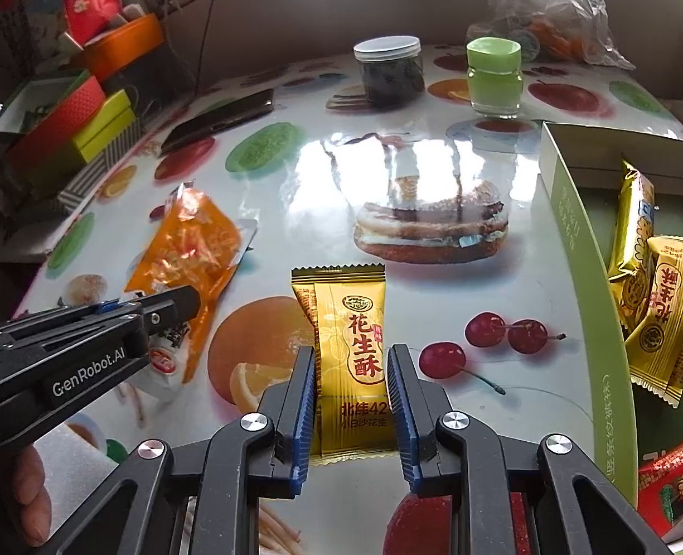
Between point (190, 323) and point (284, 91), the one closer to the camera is point (190, 323).
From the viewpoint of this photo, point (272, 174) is 10.9 inches away.
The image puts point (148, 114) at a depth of 22.0 inches.
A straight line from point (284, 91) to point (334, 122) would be 6.6 inches long.
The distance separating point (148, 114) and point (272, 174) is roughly 19.6 inches.
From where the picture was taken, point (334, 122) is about 12.4 inches away.
